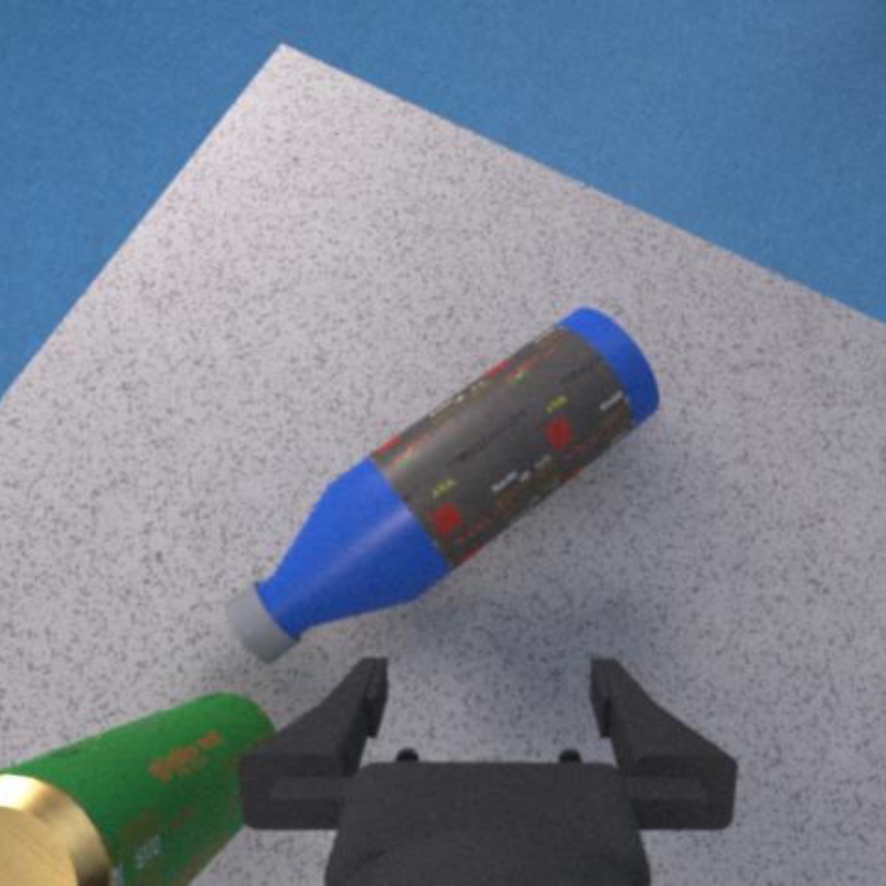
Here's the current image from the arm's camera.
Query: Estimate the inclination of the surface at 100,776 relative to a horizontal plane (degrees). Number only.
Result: 90
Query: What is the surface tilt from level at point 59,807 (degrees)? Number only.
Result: 46
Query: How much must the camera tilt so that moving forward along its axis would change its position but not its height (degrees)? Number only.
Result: 75
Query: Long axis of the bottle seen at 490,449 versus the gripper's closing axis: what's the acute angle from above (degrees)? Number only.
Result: 38
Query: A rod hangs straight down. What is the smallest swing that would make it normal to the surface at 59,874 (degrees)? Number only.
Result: 0
